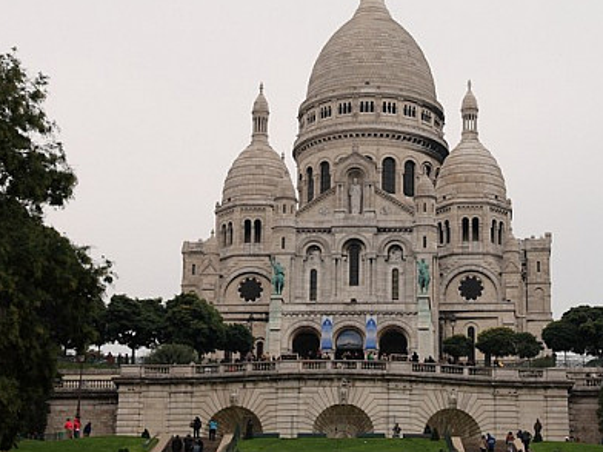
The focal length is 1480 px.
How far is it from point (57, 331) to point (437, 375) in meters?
29.0

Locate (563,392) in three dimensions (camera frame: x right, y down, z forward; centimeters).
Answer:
(1161, 739, 6519)

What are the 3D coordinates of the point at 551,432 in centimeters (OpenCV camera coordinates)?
(1095, 906, 6458)

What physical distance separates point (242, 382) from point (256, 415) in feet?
5.15

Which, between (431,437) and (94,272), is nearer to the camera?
(94,272)

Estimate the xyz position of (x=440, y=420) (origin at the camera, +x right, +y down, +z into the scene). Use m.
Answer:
(6.06, 8.46, 64.33)

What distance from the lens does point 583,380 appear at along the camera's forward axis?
2716 inches

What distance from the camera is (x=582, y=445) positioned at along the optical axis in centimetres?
5883

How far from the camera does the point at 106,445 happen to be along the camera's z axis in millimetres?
56358

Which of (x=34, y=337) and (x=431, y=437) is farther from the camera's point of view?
(x=431, y=437)

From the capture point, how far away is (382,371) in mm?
63471

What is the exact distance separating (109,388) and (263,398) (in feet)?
24.7

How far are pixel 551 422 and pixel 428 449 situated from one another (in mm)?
13215

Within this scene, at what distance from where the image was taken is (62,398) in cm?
6596

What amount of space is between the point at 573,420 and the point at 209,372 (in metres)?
16.5

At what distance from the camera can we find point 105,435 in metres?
63.9

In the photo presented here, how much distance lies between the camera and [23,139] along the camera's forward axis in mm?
32165

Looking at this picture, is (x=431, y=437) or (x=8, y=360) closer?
(x=8, y=360)

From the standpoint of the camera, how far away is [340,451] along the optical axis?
52.1 metres

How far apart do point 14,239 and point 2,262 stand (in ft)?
2.71

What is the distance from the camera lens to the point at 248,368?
2542 inches
